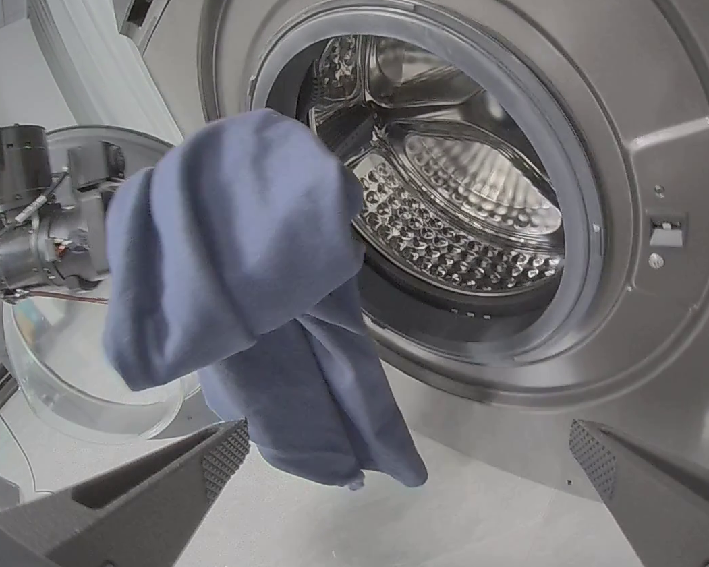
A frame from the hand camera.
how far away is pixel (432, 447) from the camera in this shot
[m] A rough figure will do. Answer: 0.59m.
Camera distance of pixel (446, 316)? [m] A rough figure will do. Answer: 0.38m.
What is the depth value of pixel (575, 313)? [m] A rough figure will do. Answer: 0.21m.
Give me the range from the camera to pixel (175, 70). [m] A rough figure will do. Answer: 0.32m.
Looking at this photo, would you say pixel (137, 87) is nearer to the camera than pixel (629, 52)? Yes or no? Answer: No.
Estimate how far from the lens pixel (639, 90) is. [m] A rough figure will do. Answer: 0.10m.
